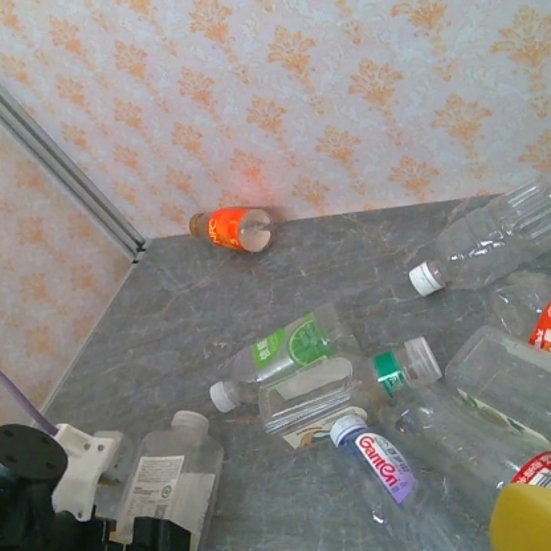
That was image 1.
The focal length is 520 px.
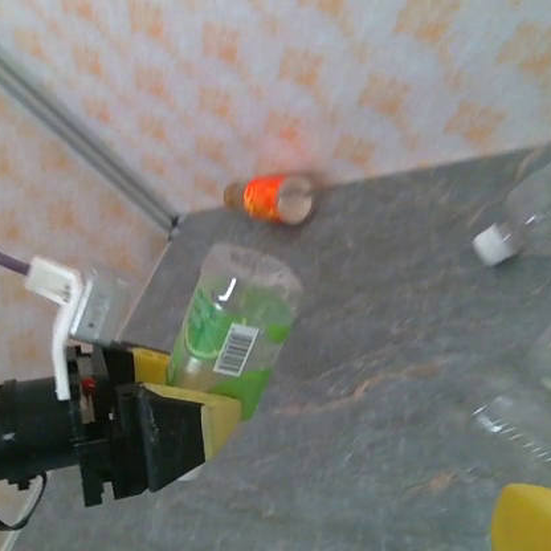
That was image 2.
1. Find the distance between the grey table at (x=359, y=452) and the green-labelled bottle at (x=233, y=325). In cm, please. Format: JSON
{"answer_cm": 21.5}
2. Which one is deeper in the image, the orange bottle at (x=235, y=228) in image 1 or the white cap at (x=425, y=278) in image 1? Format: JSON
{"answer": "orange bottle"}
